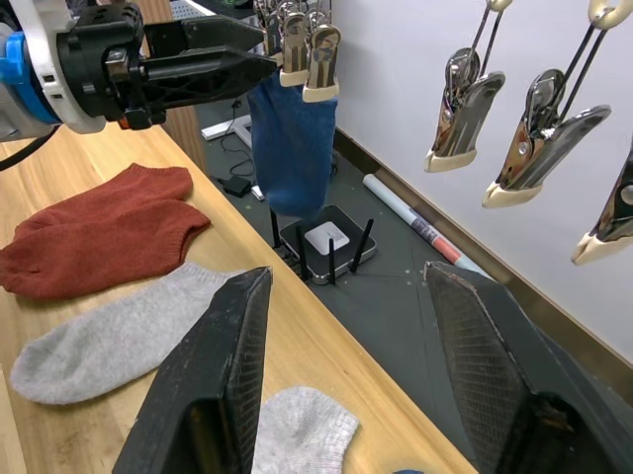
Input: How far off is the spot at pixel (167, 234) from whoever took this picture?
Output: Approximately 40.4cm
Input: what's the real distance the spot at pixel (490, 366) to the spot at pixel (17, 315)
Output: Approximately 41.5cm
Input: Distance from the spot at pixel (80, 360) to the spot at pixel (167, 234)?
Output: Approximately 14.3cm
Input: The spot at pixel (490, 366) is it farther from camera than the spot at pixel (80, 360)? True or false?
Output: False
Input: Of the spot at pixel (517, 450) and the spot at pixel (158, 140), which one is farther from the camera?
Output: The spot at pixel (158, 140)
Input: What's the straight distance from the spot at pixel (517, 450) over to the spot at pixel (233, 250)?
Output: Approximately 36.1cm
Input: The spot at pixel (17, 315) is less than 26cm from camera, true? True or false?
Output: False
